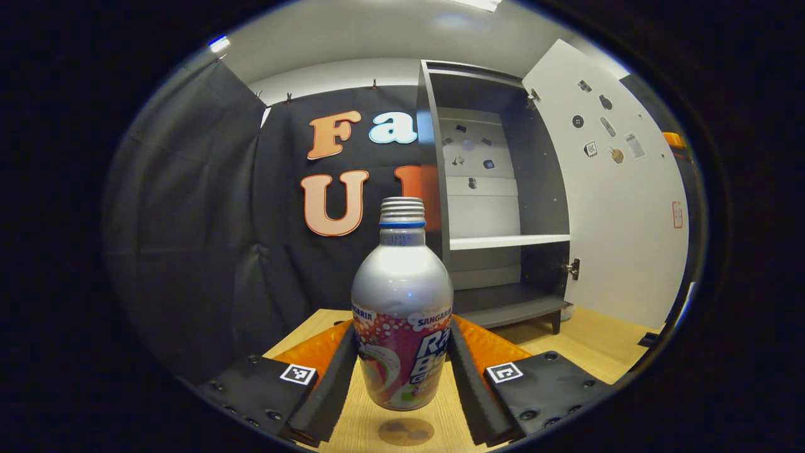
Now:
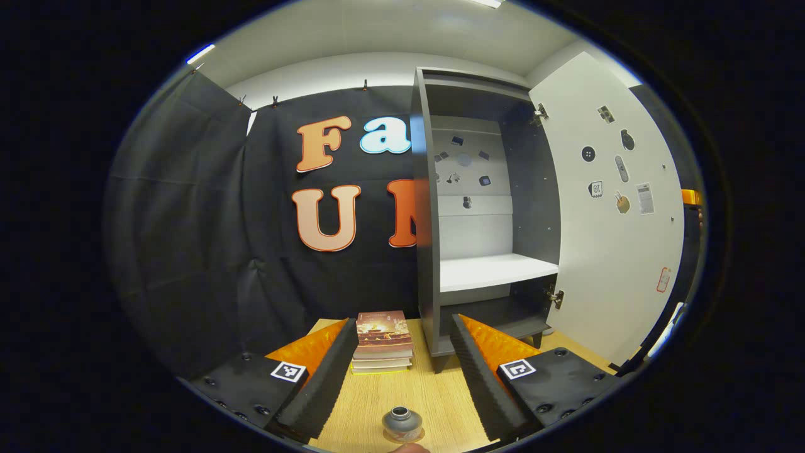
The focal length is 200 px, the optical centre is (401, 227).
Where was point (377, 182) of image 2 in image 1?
[385, 169]
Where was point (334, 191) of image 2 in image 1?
[343, 176]
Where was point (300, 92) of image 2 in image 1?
[313, 90]
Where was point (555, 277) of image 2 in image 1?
[567, 245]
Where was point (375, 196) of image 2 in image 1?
[382, 181]
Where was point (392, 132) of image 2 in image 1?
[399, 125]
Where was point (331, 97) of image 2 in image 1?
[341, 95]
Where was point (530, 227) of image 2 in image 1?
[536, 206]
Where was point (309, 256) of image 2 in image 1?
[313, 242]
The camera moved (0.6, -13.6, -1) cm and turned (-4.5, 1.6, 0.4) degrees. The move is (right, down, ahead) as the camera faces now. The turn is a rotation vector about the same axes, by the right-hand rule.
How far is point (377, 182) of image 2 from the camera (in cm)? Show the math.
Match in image 1: (385, 169)
Lens distortion: too large to triangulate
Depth by eye ≈ 79.2 cm
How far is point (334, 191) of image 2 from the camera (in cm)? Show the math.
Match in image 1: (343, 176)
Lens distortion: too large to triangulate
Depth by eye ≈ 78.6 cm
